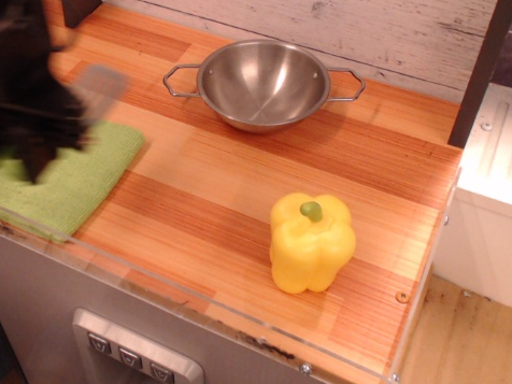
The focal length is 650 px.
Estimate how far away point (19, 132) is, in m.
0.33
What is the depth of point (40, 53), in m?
0.34
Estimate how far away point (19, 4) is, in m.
0.31
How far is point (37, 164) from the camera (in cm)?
35.3
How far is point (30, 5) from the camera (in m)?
0.32
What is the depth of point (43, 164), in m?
0.37
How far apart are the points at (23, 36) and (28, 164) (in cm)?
7.3
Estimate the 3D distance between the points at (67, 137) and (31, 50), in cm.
4.7
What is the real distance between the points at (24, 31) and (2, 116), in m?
0.05
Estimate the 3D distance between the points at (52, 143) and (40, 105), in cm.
5.7
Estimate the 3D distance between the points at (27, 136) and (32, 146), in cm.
0.9
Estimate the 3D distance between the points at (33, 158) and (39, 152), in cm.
0.5
